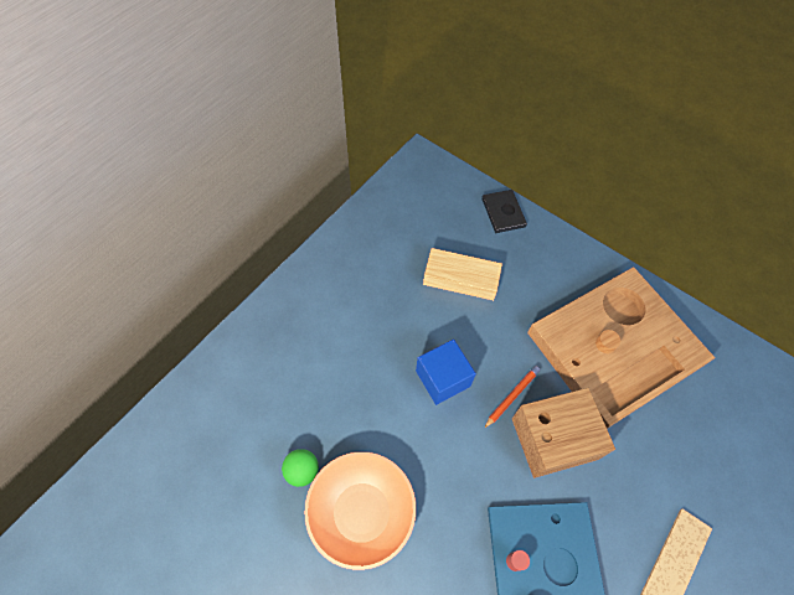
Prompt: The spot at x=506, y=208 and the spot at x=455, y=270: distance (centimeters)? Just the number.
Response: 14.5

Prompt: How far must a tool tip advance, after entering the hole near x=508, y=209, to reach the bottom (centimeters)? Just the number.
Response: 0.7

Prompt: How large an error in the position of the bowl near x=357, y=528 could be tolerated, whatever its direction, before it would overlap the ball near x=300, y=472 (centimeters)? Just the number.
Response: 0.8

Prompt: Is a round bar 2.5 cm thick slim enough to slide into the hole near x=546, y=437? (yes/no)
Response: No

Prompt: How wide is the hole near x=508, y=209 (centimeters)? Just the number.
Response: 2.0

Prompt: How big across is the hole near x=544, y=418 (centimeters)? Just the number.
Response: 1.4

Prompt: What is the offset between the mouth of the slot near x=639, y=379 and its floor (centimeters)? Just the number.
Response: 1.3

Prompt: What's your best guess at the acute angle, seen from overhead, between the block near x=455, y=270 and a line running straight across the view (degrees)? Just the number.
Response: 14

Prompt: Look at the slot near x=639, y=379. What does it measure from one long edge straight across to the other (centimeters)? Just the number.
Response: 3.7

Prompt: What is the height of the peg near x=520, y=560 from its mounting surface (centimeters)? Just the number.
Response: 2.8

